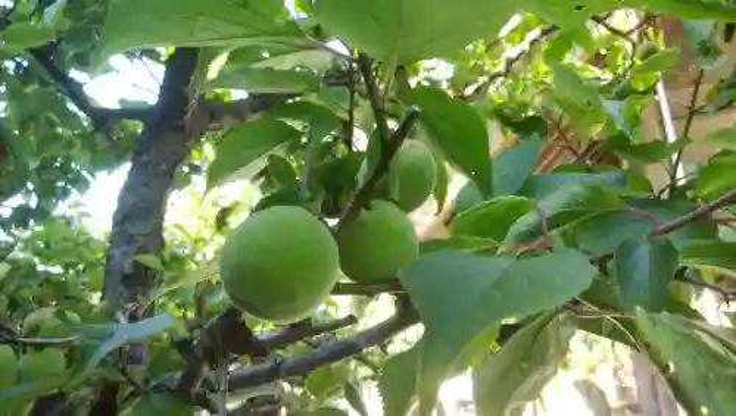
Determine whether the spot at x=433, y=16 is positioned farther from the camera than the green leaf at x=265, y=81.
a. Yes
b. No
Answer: b
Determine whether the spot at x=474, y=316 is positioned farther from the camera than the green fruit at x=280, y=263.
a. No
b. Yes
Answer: a
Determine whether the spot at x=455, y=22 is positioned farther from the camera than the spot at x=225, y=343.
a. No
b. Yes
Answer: a
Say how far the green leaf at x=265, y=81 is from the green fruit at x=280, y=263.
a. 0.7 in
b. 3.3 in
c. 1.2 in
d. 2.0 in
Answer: b
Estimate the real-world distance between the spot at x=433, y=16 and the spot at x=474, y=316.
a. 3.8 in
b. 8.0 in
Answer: a
